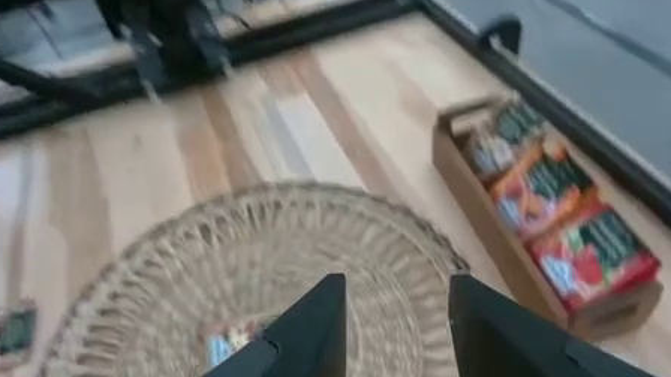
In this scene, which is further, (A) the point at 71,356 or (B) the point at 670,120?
(B) the point at 670,120

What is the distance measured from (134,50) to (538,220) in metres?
0.593

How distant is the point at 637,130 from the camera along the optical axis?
174.2cm

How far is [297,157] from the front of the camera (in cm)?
55.8

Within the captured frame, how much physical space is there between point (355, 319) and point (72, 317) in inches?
10.03

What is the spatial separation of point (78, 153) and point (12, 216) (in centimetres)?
10.5

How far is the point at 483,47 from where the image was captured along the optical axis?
640 mm

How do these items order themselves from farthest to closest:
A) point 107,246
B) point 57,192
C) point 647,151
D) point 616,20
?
point 616,20 > point 647,151 > point 57,192 > point 107,246

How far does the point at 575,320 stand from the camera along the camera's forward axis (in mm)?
340

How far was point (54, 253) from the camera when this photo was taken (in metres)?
0.501

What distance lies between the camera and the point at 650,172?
1.531 ft

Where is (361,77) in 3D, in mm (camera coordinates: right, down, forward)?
(36, -148, 656)

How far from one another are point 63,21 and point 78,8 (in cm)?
3.7

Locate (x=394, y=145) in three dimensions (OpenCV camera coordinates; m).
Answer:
(0.068, -0.048, 0.554)

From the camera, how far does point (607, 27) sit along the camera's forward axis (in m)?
2.211

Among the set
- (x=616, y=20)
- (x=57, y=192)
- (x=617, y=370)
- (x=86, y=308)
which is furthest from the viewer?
(x=616, y=20)

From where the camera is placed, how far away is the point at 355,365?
376mm

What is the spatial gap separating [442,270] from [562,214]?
111 mm

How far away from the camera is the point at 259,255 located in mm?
463

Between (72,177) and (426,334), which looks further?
(72,177)

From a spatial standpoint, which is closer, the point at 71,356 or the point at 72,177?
the point at 71,356

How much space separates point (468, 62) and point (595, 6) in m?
2.139

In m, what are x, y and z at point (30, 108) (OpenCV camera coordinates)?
(-0.401, -0.105, 0.657)
